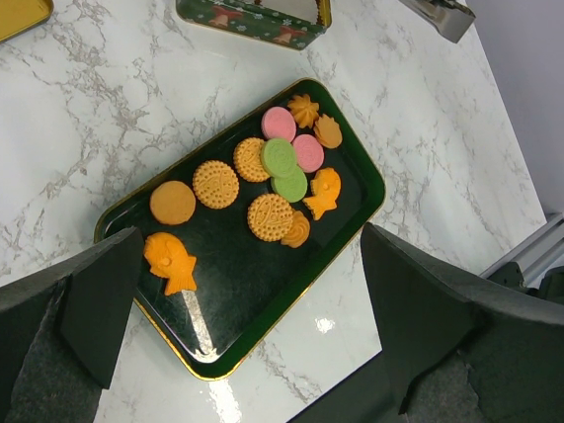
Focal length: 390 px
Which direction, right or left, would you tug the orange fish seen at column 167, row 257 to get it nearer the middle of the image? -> right
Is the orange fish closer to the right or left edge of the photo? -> left
